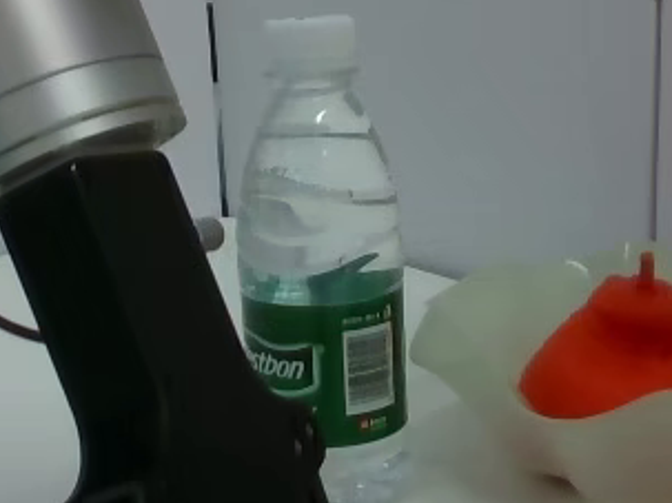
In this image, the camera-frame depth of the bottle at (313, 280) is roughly 46.0 centimetres.
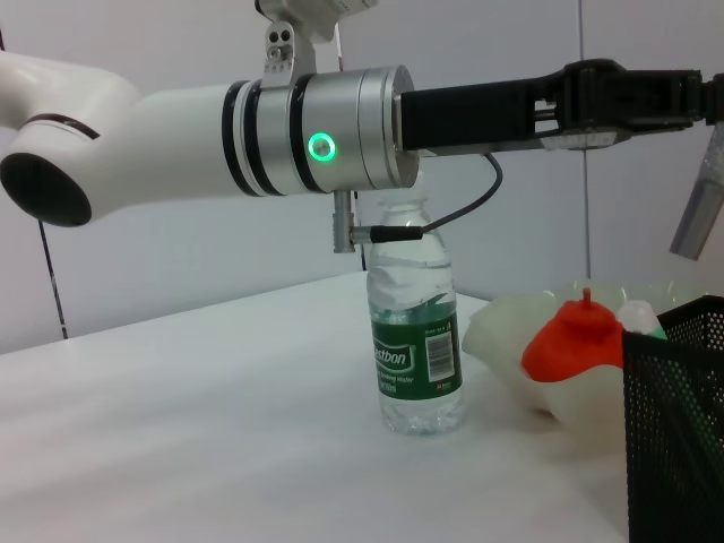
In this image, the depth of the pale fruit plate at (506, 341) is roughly 53.5 centimetres.
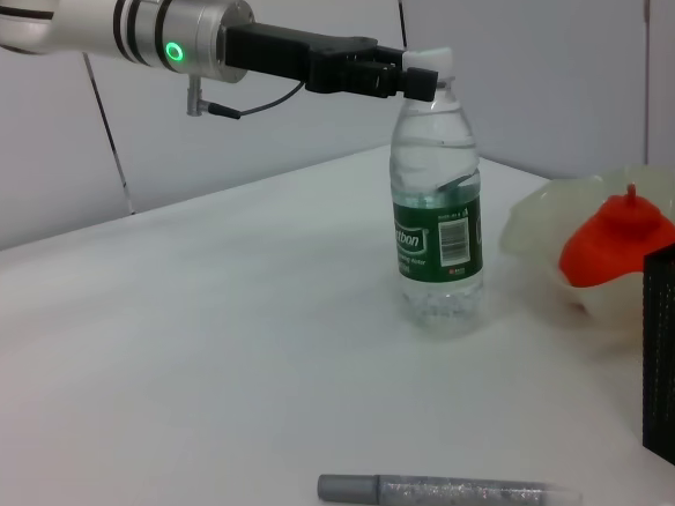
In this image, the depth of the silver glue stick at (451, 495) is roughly 34.5 centimetres.
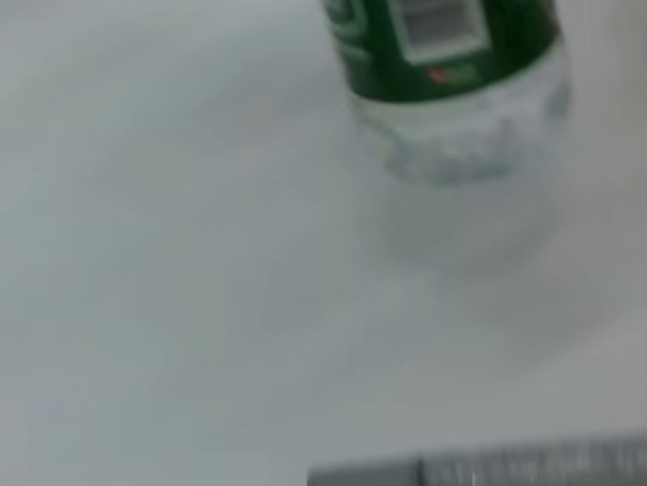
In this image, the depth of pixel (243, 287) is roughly 49.4 centimetres.
